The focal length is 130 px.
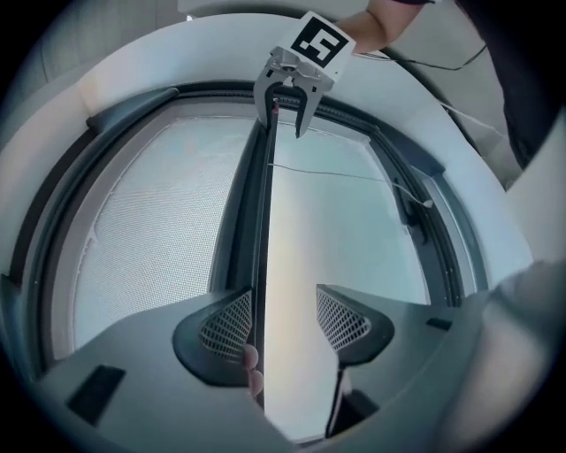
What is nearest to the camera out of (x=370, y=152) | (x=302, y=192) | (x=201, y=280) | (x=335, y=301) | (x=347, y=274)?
(x=335, y=301)

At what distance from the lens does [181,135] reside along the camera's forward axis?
289 mm

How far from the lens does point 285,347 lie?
5.25 inches

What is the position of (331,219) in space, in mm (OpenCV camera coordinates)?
(87, -7, 234)

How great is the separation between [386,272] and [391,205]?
186 mm

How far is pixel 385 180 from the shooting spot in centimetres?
34.3

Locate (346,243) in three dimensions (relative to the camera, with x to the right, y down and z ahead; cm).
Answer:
(10.8, 3.5, 21.6)

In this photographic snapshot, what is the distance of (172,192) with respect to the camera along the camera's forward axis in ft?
0.661

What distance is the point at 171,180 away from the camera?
0.214 metres

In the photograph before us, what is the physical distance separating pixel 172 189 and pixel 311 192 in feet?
0.887

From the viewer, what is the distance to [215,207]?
0.202 meters

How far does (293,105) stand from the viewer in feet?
1.160

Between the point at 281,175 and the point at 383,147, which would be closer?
the point at 281,175

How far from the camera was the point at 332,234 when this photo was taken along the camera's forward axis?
21.9cm

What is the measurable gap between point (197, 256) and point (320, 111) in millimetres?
532

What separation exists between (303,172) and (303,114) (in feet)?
0.394

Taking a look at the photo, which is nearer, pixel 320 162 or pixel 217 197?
pixel 217 197
